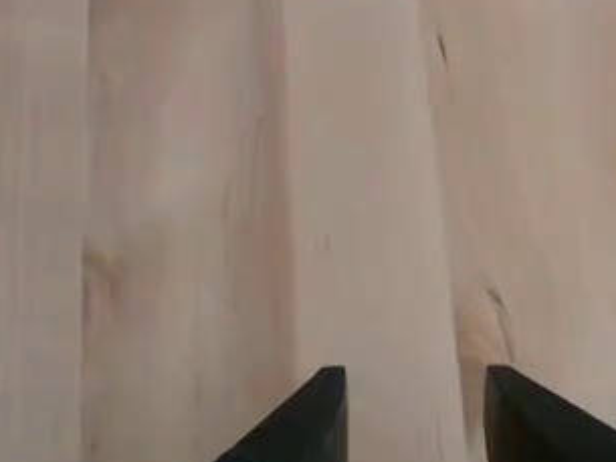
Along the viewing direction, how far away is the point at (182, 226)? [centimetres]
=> 16.8cm.
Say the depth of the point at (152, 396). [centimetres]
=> 15.5cm.
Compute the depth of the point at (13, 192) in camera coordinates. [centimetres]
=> 16.7cm.
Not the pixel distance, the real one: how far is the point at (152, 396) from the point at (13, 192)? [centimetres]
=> 6.1cm.
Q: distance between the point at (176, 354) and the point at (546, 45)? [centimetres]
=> 14.0cm.
